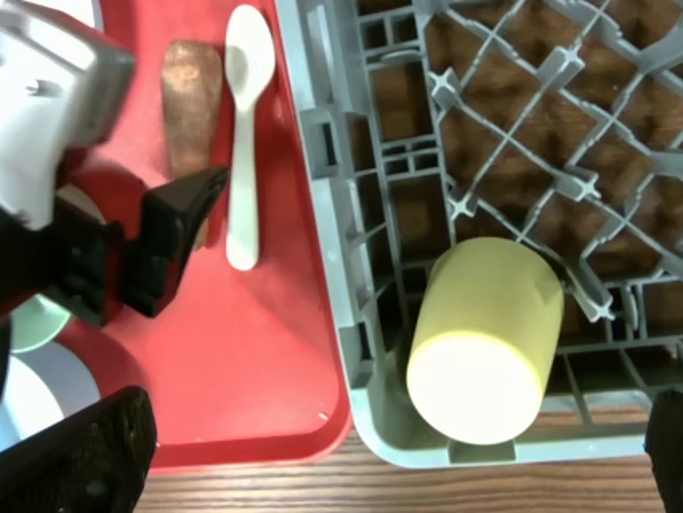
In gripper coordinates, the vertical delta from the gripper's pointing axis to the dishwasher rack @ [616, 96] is 0.7 in up.
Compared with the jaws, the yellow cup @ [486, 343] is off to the right.
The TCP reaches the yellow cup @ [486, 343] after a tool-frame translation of 1.3 in right, 2.2 in down and 3.7 in forward.
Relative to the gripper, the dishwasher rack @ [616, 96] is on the right.
